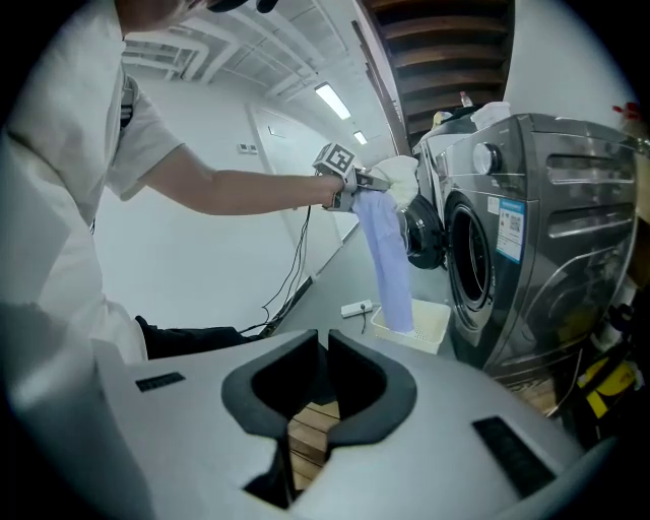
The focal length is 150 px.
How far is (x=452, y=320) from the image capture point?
0.59 metres

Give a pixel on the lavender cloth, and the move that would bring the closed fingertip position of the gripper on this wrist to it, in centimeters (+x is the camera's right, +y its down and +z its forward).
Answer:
(389, 260), offset (17.3, -4.1, 27.7)

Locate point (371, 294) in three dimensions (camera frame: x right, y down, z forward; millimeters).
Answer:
(376, 317, 1227)

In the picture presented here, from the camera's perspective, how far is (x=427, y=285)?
105.9cm

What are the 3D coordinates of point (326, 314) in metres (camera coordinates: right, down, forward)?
(0.003, 0.462, 1.165)

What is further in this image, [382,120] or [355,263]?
[382,120]

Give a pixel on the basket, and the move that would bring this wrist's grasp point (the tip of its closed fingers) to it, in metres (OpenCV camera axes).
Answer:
(435, 320), offset (0.613, 0.306, 0.603)

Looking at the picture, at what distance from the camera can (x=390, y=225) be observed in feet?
1.21

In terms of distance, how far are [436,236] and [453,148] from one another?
442 millimetres

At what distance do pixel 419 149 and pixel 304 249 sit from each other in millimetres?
1427

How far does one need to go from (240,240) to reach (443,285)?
1.55 m

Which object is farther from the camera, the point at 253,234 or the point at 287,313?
the point at 287,313

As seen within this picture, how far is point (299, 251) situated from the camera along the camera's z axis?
1.62 meters

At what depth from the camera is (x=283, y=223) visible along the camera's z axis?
1476 mm

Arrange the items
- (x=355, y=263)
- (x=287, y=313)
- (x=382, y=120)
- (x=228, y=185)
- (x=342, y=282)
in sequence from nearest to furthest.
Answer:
(x=228, y=185) → (x=287, y=313) → (x=342, y=282) → (x=355, y=263) → (x=382, y=120)

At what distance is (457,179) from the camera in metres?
0.36

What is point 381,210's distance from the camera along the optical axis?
0.36 meters

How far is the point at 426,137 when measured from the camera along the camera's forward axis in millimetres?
779

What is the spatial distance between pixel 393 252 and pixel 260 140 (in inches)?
65.23
